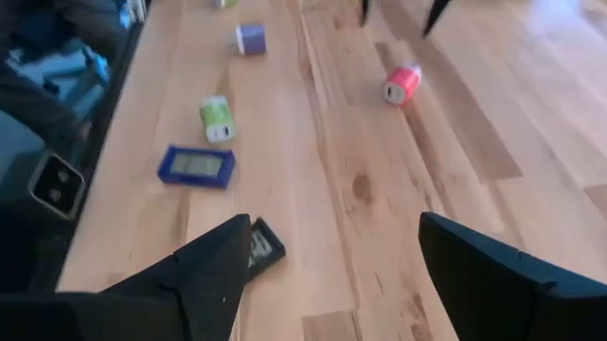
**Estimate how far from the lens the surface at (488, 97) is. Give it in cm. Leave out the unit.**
34.6

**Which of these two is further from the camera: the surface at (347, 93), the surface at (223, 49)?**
surface at (223, 49)

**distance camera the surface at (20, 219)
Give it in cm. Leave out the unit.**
24.5

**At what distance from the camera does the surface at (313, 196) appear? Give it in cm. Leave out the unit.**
28.1

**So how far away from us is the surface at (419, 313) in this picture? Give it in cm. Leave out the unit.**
22.1

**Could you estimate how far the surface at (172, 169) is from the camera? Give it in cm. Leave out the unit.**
28.9

